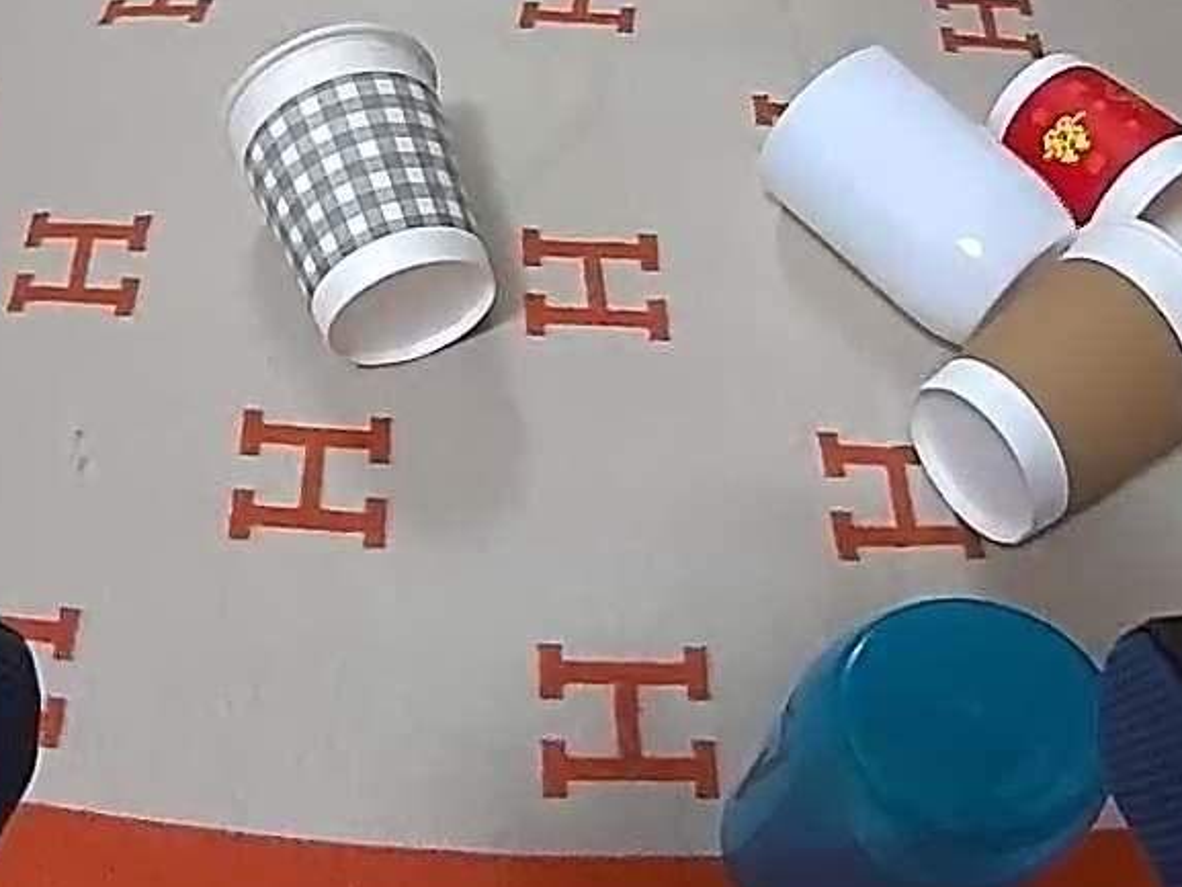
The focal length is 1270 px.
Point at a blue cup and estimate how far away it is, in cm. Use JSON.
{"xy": [929, 763], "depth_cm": 21.1}
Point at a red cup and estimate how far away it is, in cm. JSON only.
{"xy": [1111, 152], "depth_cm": 37.4}
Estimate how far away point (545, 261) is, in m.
0.413
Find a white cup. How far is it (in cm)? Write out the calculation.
Position in the image: (918, 199)
Edge pixels: (848, 264), (973, 120)
Apparent size = √((973 - 848)² + (264 - 120)²) = 191 px
True size ≈ 6.1 cm
Depth = focal length · true size / apparent size = 1270 · 6.1 / 191 = 40.6 cm
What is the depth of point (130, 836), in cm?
28.7
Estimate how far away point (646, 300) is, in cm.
40.5
